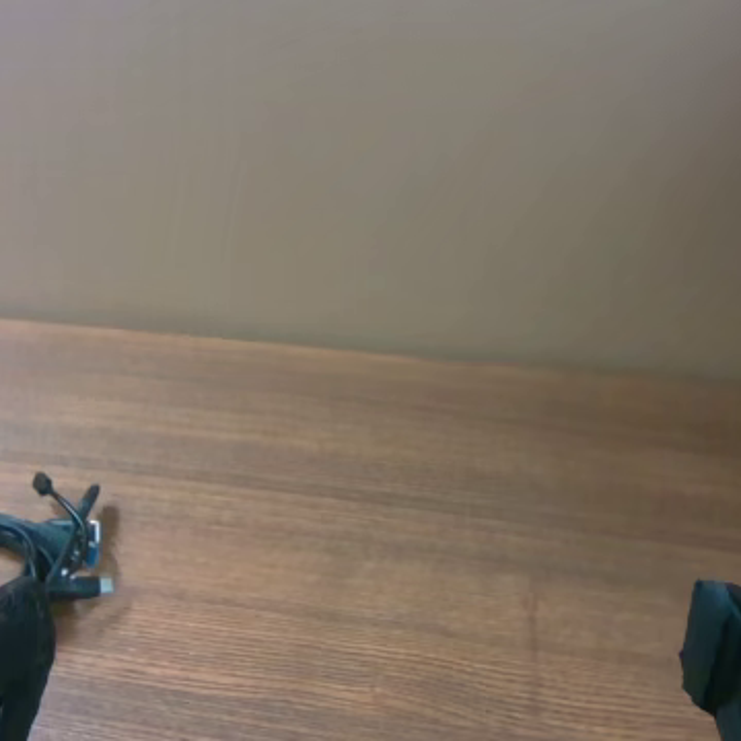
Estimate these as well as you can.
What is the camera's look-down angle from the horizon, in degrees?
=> 26 deg
